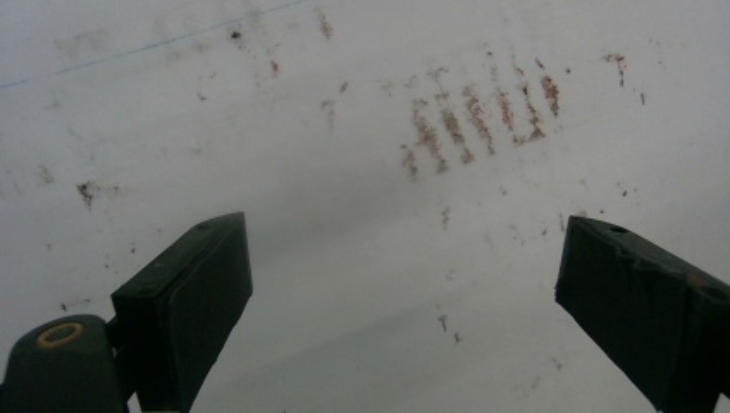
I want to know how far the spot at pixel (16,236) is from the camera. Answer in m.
0.129
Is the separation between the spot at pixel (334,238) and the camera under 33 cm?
yes
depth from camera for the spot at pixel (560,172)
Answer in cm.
15.8
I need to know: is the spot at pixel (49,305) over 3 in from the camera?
yes
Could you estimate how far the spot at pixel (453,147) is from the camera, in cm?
14.9
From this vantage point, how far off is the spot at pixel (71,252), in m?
0.132
